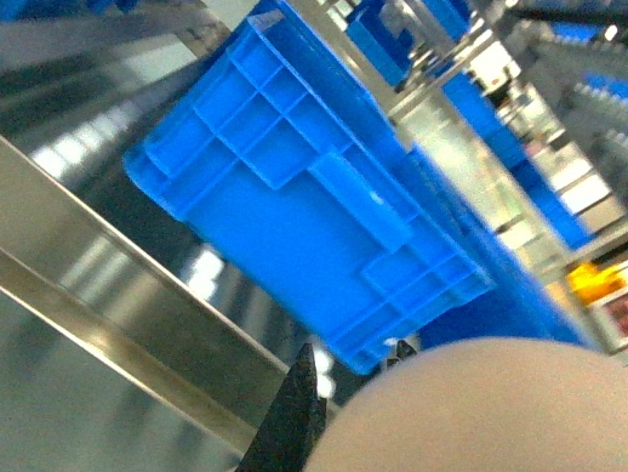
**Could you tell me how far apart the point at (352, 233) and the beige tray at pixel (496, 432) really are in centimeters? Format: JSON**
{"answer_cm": 37.9}

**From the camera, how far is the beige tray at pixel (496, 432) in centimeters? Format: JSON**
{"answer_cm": 6.3}

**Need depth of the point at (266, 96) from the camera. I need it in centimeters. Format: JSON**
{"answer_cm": 38.4}

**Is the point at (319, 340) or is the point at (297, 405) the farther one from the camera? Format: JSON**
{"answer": "point at (319, 340)"}

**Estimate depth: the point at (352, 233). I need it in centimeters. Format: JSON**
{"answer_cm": 44.1}

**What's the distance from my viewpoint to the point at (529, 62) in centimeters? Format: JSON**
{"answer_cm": 88.0}

